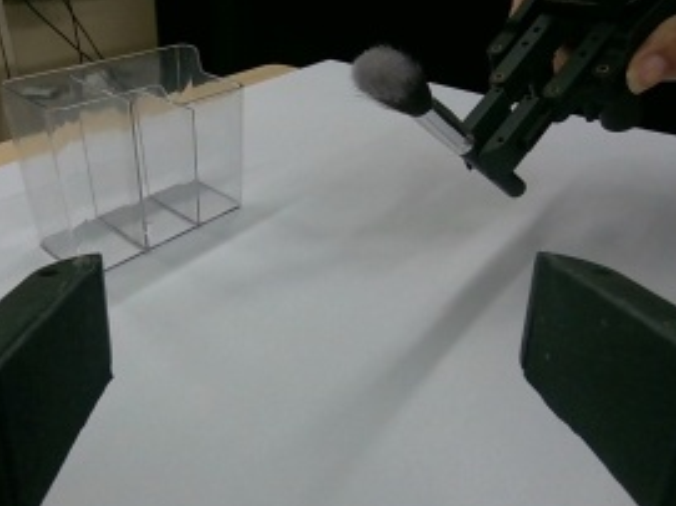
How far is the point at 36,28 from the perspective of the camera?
5.029ft

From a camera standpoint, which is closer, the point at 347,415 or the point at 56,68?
the point at 347,415

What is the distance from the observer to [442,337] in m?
0.29

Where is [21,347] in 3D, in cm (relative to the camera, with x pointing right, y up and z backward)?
(-3.9, -1.2, -6.3)

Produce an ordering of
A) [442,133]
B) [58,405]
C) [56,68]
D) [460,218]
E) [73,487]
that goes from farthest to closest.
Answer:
[56,68], [460,218], [442,133], [73,487], [58,405]

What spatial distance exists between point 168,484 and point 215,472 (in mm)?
19

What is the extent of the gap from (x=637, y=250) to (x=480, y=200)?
0.349ft

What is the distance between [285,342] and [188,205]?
0.12 meters

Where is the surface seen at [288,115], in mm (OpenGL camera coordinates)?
(-52, 139, -545)

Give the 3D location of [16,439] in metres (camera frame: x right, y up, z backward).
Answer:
(-0.039, -0.023, -0.062)

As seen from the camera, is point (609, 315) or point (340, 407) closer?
point (609, 315)

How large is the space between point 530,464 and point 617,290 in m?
0.17

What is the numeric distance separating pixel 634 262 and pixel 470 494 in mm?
222

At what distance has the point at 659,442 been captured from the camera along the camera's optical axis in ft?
0.25

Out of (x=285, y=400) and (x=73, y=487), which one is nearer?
(x=73, y=487)

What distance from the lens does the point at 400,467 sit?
0.728 ft

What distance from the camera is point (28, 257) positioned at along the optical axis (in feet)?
1.01

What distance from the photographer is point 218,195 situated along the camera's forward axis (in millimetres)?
354

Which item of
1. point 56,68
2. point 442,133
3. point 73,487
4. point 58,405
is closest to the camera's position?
point 58,405

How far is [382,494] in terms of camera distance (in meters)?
0.21

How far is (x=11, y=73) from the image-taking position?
5.047 feet

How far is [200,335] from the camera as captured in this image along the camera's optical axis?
271 millimetres
